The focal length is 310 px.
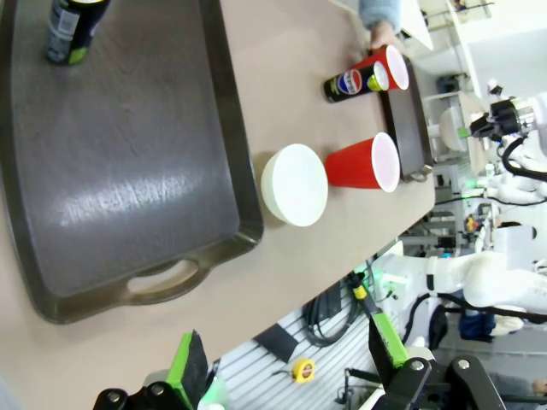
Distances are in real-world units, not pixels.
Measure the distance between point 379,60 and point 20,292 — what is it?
0.67 m

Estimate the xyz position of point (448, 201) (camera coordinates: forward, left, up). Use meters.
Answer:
(2.169, -1.374, 0.068)

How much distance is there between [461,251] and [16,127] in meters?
2.79

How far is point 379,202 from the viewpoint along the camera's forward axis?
688mm

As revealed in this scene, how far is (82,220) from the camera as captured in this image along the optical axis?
10.23 inches

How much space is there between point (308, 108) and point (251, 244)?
0.27 m

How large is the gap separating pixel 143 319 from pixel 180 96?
258mm

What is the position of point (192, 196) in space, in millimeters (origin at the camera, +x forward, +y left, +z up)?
(352, 93, 16)

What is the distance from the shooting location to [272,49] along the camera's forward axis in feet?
1.50

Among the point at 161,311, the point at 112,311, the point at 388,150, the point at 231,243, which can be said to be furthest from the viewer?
the point at 388,150

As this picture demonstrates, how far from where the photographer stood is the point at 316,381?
738 millimetres

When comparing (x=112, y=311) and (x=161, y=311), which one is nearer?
(x=112, y=311)

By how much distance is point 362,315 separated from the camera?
35.10 inches

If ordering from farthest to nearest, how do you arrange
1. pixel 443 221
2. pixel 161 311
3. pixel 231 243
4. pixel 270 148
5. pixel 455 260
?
pixel 443 221 → pixel 455 260 → pixel 270 148 → pixel 231 243 → pixel 161 311

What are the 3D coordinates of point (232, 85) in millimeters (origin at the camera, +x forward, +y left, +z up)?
(370, 51, 157)

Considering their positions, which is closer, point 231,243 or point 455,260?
point 231,243

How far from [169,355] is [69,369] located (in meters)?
0.12

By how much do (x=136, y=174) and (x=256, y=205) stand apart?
0.507ft

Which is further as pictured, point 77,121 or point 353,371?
point 353,371

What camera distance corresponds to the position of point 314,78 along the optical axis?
53.4 centimetres

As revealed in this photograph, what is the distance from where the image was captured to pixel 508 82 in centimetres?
317.9

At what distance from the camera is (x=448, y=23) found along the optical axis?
2931 mm

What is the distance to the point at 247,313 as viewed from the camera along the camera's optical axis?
40.3 centimetres
